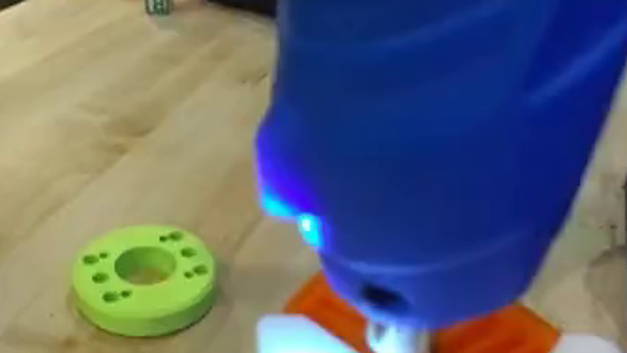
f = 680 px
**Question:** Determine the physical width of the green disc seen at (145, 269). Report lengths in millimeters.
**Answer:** 83 millimeters

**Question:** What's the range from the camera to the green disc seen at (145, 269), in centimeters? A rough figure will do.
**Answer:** 43 centimeters

